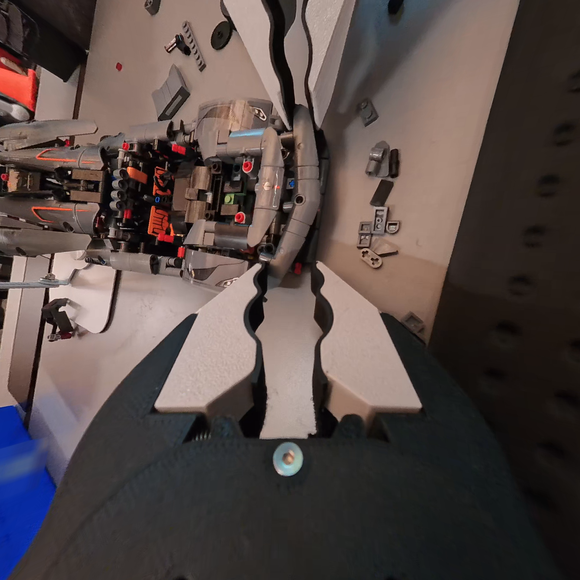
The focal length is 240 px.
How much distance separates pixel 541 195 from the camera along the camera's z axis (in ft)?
0.34

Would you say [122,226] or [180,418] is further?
[122,226]

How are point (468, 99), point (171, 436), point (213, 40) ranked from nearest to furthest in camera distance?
point (171, 436) → point (468, 99) → point (213, 40)

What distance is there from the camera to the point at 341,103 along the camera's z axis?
0.17 m

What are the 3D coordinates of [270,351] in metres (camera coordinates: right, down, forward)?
(-0.015, 0.047, 0.188)

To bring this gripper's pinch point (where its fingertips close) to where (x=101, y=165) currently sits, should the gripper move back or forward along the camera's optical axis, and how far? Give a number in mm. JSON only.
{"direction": "forward", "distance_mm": 35}

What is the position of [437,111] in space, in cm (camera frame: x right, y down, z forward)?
(8.6, -10.4, 14.2)

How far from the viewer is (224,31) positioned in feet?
0.73

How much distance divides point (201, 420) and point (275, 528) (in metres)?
0.03

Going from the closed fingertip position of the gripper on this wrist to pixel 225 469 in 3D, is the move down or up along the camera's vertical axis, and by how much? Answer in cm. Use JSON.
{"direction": "down", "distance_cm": 5.1}

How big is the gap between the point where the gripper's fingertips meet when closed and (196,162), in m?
0.11

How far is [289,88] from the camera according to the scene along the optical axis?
14.0 cm

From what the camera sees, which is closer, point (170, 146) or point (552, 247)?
point (552, 247)

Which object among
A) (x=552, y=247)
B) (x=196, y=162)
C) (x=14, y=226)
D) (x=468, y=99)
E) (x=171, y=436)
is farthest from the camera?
(x=14, y=226)

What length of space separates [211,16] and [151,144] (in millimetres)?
156

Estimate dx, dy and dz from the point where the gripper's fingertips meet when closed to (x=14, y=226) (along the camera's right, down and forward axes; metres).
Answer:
(-0.233, -0.038, 0.054)

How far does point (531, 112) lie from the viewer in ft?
0.35

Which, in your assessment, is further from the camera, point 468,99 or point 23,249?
point 23,249

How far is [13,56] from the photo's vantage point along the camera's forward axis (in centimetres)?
249.2

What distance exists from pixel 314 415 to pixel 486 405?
98 millimetres

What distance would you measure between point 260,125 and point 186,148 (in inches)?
2.51

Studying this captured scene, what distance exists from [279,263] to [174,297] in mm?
146

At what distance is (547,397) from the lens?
0.10m

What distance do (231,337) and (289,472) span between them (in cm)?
4.4

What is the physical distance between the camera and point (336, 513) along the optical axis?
0.04 meters

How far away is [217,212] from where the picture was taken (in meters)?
0.16

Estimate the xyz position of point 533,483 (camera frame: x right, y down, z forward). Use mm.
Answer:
(101, 80, 101)
